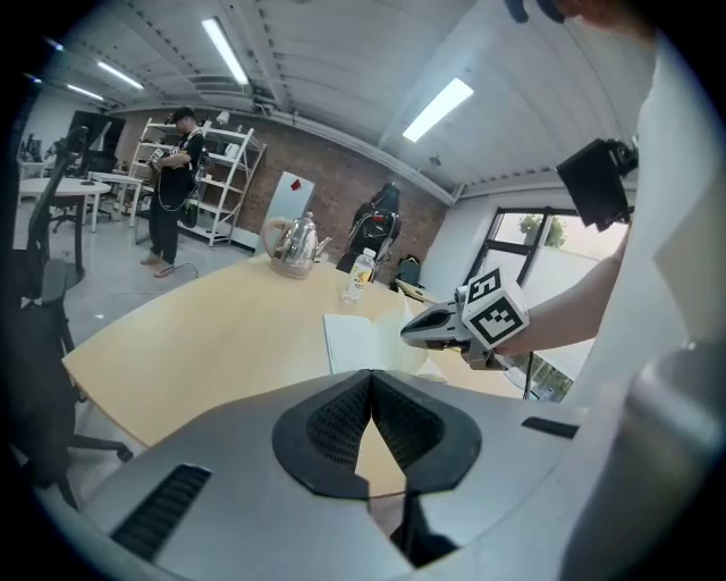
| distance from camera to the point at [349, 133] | 2.594 m. |
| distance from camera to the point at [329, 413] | 0.066 m. |
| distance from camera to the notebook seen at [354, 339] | 0.390 m. |
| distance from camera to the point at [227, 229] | 2.623 m. |
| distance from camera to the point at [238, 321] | 0.266 m. |
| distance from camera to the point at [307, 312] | 0.414 m. |
